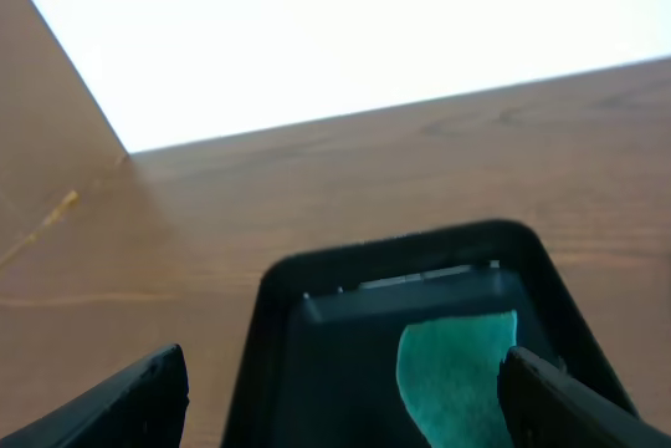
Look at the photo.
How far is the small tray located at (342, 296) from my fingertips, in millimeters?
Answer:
211 millimeters
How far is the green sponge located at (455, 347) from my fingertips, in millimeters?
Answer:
140 millimeters
